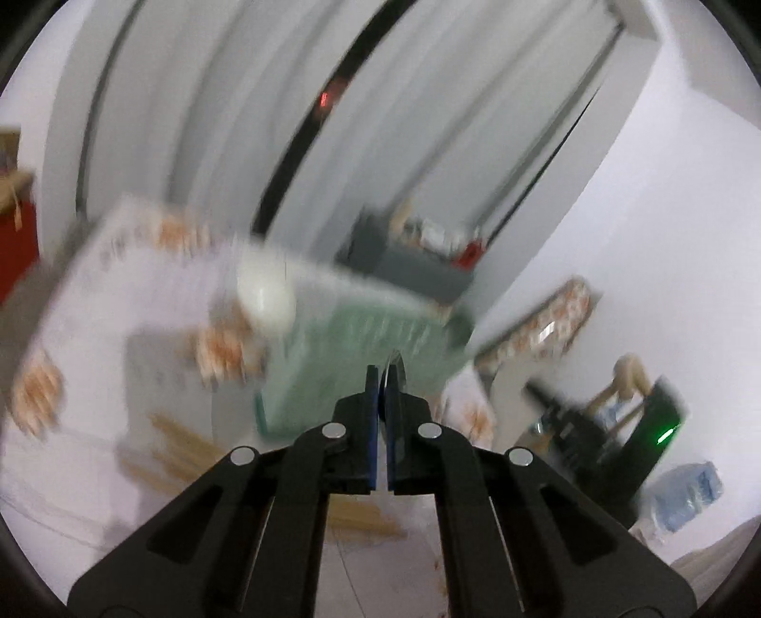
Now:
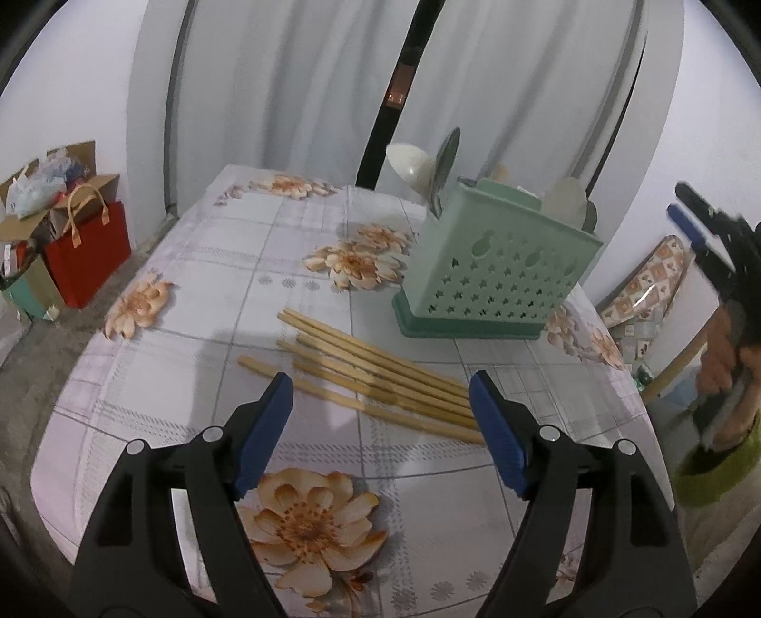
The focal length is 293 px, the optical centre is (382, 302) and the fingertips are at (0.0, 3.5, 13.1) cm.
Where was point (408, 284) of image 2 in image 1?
[266, 394]
